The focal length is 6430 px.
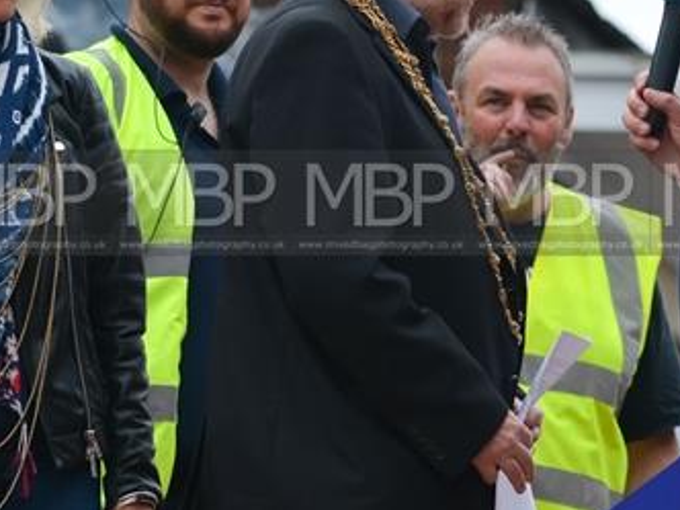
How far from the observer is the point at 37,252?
11.3 metres

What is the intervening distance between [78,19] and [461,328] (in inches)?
560

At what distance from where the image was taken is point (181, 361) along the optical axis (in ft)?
41.3

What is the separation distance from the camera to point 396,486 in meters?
10.7

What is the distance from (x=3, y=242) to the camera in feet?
36.7

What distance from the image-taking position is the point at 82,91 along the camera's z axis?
11767mm

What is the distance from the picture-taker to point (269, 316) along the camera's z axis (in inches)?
428

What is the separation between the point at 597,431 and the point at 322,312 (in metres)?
2.98

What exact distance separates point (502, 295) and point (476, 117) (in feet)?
8.71

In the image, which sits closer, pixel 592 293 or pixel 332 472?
pixel 332 472

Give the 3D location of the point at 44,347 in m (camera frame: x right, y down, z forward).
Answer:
(-0.52, 0.16, 11.24)

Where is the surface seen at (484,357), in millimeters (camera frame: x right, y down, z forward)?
(250, 178, 11149)

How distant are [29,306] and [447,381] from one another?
95 cm

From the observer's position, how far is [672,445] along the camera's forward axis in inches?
545

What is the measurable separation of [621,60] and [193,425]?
12.7m

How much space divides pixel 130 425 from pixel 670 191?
13.9 metres

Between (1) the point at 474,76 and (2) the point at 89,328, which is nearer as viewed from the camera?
(2) the point at 89,328

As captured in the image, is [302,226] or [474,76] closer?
[302,226]

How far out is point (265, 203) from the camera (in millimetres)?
10782

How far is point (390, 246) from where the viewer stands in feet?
35.6

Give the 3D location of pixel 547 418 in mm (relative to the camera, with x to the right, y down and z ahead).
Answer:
(436, 344, 13501)
